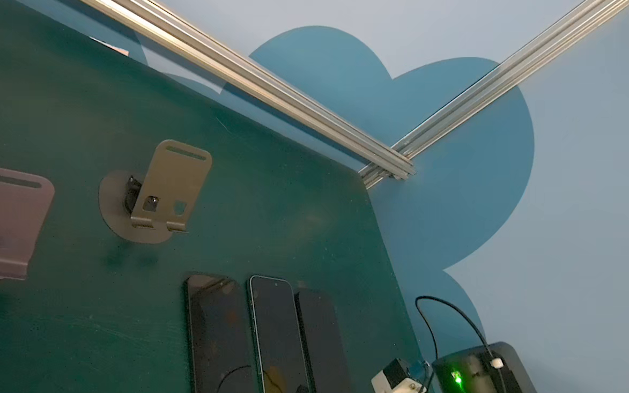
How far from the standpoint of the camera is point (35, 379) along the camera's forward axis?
0.231 metres

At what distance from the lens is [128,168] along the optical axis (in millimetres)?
390

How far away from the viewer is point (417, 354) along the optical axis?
0.647 m

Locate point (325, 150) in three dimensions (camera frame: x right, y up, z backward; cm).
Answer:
(1.7, 7.9, -75.3)

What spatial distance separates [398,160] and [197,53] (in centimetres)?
46.4

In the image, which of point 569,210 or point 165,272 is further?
point 569,210

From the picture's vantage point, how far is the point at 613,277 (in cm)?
56.9

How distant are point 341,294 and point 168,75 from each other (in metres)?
0.397

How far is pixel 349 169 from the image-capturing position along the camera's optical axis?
0.814 m

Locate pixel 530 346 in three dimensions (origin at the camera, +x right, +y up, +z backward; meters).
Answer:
(0.355, -0.235, -0.606)

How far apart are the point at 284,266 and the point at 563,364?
462 mm

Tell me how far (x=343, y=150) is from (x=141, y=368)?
0.565 m

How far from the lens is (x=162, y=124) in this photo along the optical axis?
46.1cm

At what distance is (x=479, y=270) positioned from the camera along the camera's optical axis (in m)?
0.686

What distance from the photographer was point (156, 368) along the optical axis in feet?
0.982

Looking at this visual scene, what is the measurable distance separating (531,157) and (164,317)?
2.144 feet

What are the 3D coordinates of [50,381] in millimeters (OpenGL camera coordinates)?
(-199, -129, -237)

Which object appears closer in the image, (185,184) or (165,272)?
(185,184)

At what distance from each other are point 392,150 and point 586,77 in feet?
1.042

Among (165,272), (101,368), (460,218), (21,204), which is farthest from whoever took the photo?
(460,218)

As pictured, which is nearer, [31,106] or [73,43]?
[31,106]

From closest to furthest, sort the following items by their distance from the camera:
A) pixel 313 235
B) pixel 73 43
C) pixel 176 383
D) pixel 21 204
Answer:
pixel 21 204 → pixel 176 383 → pixel 73 43 → pixel 313 235

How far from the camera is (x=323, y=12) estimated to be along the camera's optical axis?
21.00 inches
